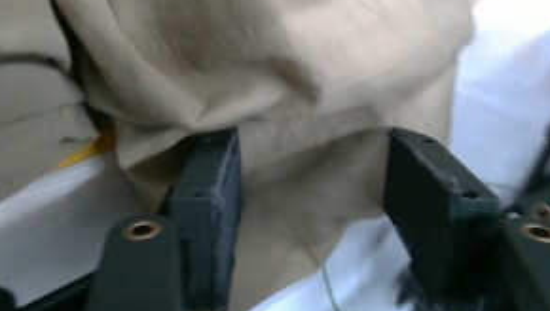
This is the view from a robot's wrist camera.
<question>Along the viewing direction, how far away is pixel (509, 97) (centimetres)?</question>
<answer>20.6</answer>
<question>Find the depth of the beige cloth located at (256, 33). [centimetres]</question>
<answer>7.8</answer>
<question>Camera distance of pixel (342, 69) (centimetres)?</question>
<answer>8.6</answer>
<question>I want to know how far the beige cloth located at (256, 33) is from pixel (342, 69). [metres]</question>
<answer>0.020</answer>
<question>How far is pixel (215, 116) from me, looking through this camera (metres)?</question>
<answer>0.086</answer>
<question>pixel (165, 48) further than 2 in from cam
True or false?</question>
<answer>True.</answer>
